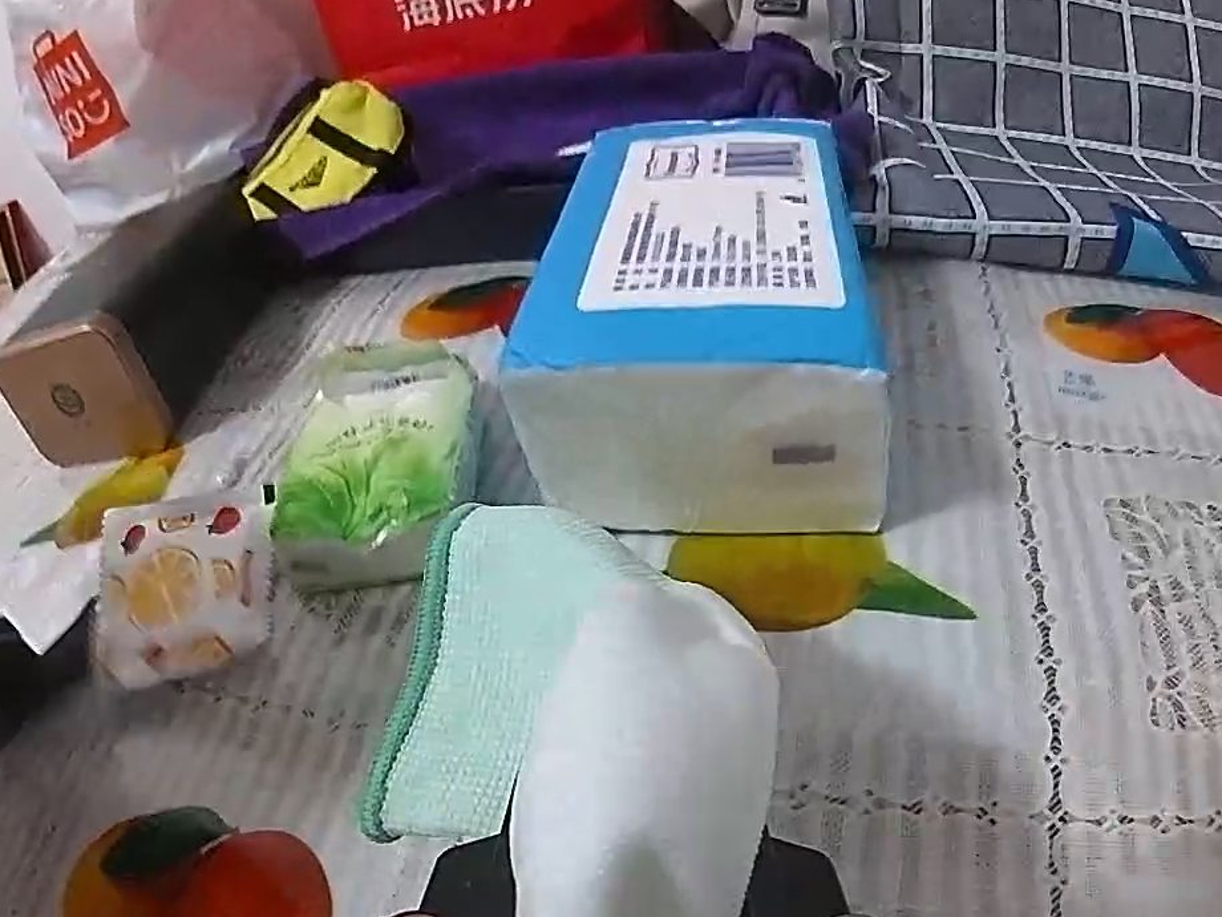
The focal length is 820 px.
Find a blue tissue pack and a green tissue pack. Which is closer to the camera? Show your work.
Blue tissue pack: at (705, 332), depth: about 17.8 cm
Green tissue pack: at (380, 465), depth: about 21.7 cm
Compare the depths: 17.8 < 21.7
Answer: blue tissue pack
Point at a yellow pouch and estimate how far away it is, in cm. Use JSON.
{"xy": [327, 146], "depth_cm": 37.1}
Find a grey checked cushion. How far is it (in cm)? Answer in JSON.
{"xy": [1044, 40], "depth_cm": 32.0}
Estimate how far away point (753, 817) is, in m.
0.089
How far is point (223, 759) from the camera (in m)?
0.187
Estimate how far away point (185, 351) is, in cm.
29.2
